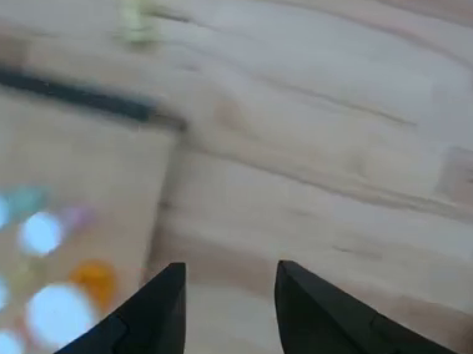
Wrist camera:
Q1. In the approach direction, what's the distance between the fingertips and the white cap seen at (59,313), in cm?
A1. Around 13.5 cm

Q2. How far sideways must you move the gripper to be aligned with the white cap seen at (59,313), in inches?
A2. Left: 3.9 in

